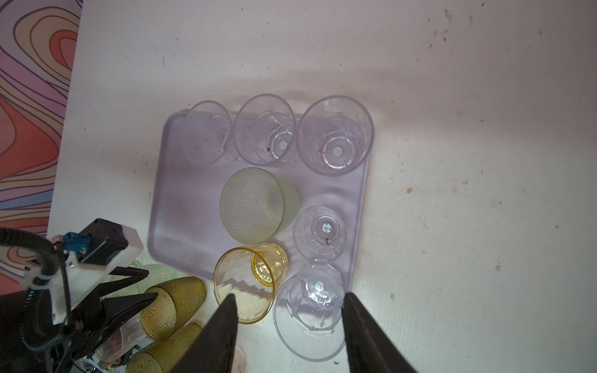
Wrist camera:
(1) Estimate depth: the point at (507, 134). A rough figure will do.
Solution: 25 cm
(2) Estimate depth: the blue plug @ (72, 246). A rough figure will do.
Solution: 21 cm
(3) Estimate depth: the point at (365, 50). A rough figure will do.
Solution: 31 cm
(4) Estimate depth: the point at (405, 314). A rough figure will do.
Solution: 27 cm
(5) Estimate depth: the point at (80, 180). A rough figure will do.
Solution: 50 cm
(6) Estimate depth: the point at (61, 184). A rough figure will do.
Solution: 52 cm
